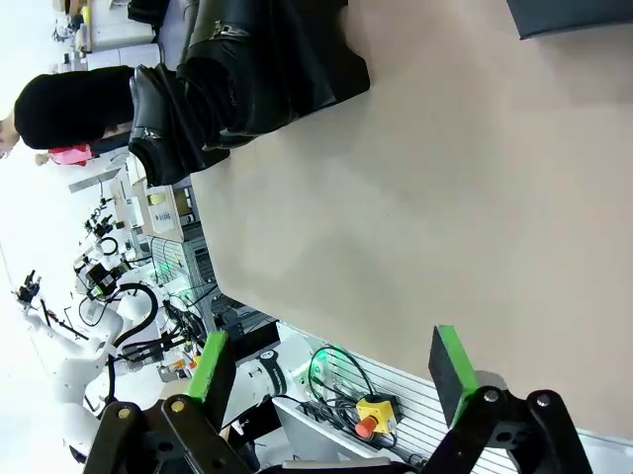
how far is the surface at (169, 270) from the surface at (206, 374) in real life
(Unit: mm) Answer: 2329
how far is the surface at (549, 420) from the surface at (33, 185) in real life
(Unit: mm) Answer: 5249
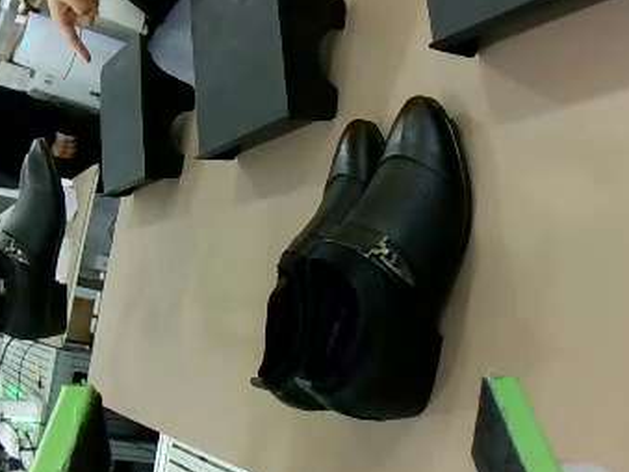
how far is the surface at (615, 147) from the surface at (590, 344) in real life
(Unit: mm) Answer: 135
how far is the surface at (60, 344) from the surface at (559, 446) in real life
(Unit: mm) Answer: 1938
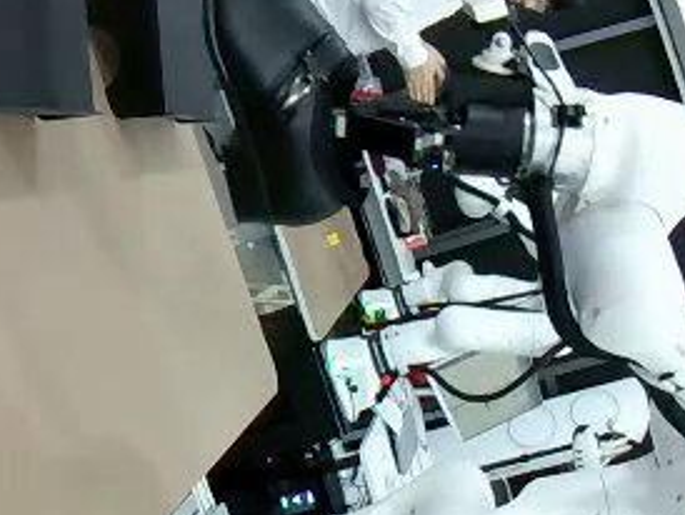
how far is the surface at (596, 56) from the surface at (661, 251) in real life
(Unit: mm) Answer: 3882
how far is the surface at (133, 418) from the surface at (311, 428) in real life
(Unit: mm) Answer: 1470
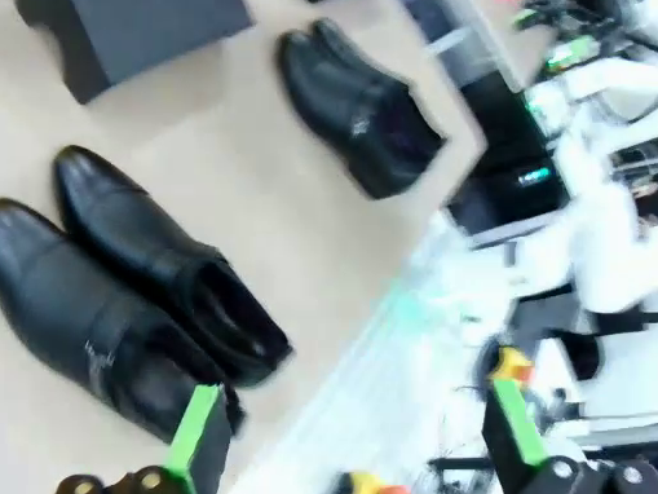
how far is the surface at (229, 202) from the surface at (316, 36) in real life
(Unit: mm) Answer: 290
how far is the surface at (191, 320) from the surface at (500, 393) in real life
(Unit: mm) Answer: 264
